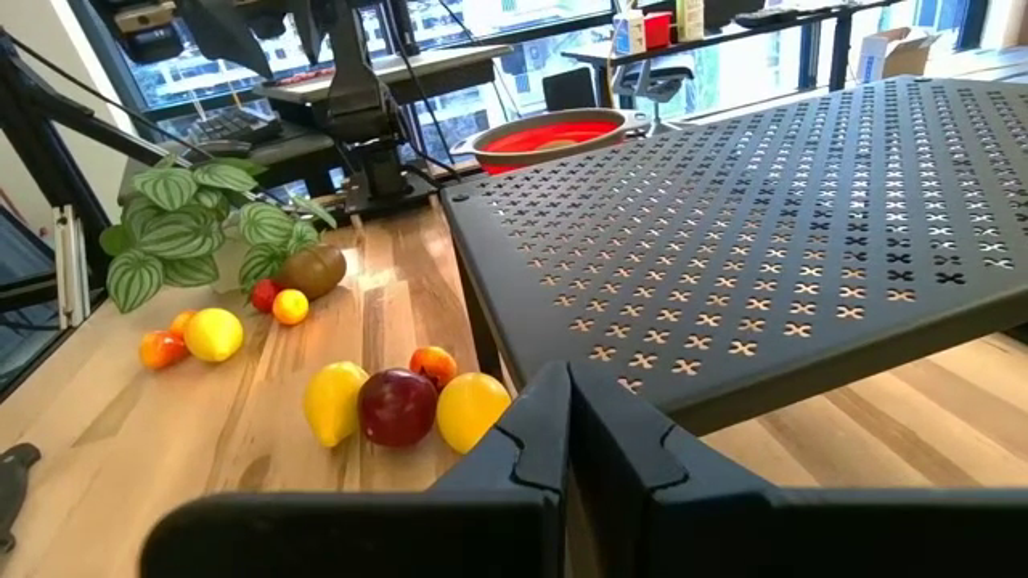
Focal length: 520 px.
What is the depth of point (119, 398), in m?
0.440
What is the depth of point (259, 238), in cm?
54.9
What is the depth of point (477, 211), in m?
0.260
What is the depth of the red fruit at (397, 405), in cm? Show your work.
Physical size ≈ 4.5 cm
Endpoints: (397, 370), (397, 447)
Apparent size = 447 - 370 = 77 px
Depth = focal length · physical size / apparent size = 520 · 4.5 / 77 = 30.4 cm
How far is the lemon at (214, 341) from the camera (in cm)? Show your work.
Physical size ≈ 4.7 cm
Endpoints: (214, 309), (214, 362)
Apparent size = 362 - 309 = 53 px
Depth = focal length · physical size / apparent size = 520 · 4.7 / 53 = 46.1 cm
